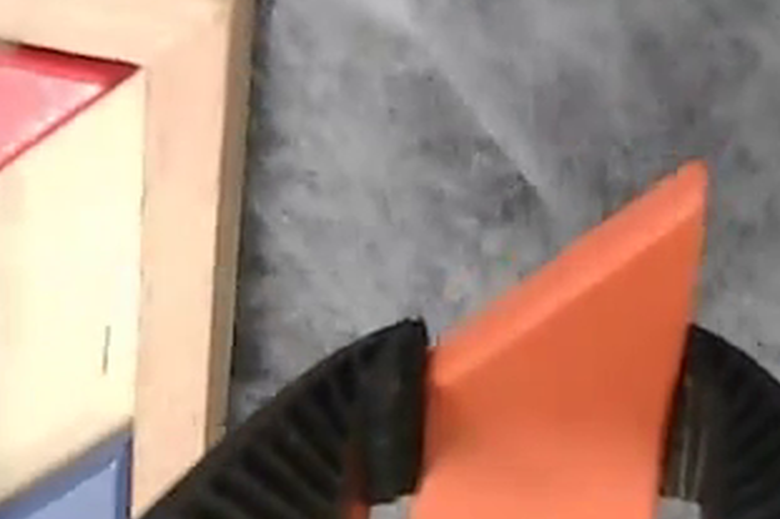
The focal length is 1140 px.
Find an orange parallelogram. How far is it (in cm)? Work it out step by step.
Position in the image: (553, 384)
Endpoints: (428, 429), (658, 470)
Apparent size = √((658 − 428)² + (470 − 429)²) = 234 px
Actual size ≈ 2.7 cm
Depth = focal length × actual size / apparent size = 1140 × 2.7 / 234 = 13.2 cm
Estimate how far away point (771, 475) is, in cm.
10.4
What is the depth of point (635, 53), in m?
0.144
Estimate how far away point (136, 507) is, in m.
0.165
